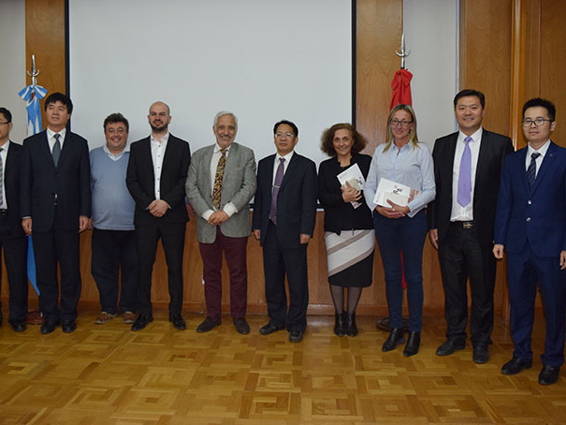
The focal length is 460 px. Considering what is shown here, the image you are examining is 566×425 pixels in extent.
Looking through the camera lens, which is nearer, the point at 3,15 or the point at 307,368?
the point at 307,368

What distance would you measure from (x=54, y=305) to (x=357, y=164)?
103 inches

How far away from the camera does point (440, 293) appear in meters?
4.13

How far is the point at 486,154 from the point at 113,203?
110 inches

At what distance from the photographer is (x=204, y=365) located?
9.46ft

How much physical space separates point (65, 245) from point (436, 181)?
2795 millimetres

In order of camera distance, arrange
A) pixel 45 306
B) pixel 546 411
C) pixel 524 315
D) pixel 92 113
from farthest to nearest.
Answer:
pixel 92 113 > pixel 45 306 > pixel 524 315 > pixel 546 411

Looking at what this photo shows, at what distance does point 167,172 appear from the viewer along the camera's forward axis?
3.54 metres

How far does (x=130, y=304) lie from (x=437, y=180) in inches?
106

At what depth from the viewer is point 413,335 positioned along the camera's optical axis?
314 centimetres

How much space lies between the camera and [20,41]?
4.39m

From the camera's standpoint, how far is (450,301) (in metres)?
3.14

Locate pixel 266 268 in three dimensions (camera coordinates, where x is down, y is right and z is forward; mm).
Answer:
(429, -131, 3517)

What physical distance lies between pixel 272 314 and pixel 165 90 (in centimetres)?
225

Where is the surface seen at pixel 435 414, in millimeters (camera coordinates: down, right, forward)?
(1002, 757, 2290)

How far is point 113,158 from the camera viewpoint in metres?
3.77

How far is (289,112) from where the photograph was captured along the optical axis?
4.12 m

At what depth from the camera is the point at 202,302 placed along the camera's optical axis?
13.9ft

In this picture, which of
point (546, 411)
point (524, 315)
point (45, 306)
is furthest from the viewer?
point (45, 306)

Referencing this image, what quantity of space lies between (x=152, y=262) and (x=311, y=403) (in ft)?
6.04

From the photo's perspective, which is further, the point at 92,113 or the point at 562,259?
the point at 92,113

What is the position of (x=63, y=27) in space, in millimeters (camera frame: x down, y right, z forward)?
(-1728, -2057, 4214)

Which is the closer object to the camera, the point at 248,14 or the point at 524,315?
the point at 524,315
